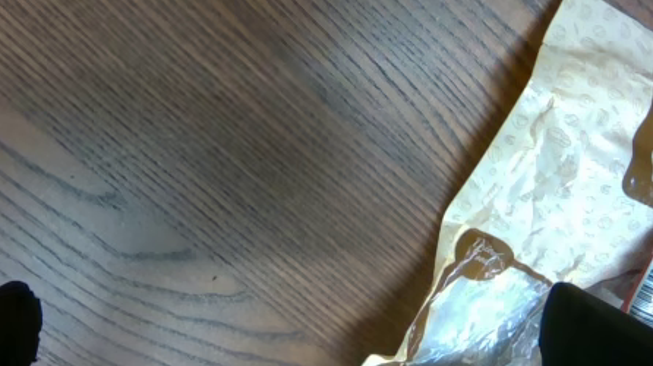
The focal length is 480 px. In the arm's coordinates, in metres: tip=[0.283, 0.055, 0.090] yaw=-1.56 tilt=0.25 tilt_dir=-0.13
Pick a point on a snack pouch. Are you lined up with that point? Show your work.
Snack pouch: at (614, 163)
Where the gripper would land: (270, 174)
Error right in the picture ≈ 0.121 m
Error up in the picture ≈ 0.012 m
Picture right, in the arm's axes = (cos(yaw), sin(yaw)) = (cos(-1.56), sin(-1.56)) = (0.011, -1.000)
Picture up, in the arm's axes = (-sin(yaw), cos(yaw)) = (1.000, 0.011)
Move = error right × picture right + error up × picture up = 0.121 × (0.011, -1.000) + 0.012 × (1.000, 0.011) = (0.013, -0.121) m
Target = tip + move = (0.283, 0.055) + (0.013, -0.121) = (0.296, -0.066) m
Length of the move = √(0.013² + (-0.121)²) = 0.122 m
Lined up (within 0.02 m)? 0.122 ≥ 0.02, so no
